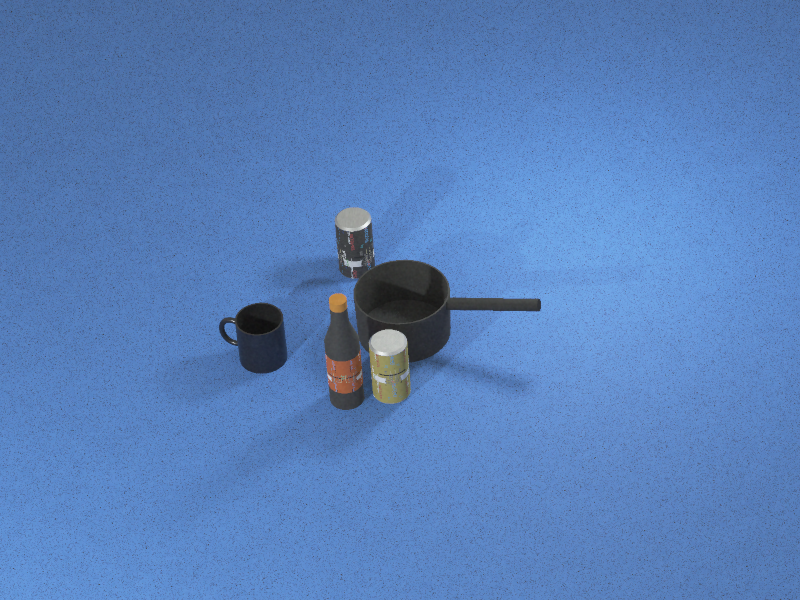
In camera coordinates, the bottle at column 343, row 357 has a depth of 15.7 feet.
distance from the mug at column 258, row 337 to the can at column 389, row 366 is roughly 0.8 feet
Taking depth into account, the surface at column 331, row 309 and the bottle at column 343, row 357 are 0.3 feet apart.
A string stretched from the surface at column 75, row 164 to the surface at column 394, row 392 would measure 3.1 feet.
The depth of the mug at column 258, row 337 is 16.1 feet.
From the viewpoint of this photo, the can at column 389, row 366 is 15.8 feet away.
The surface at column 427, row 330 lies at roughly 16.1 feet from the camera.
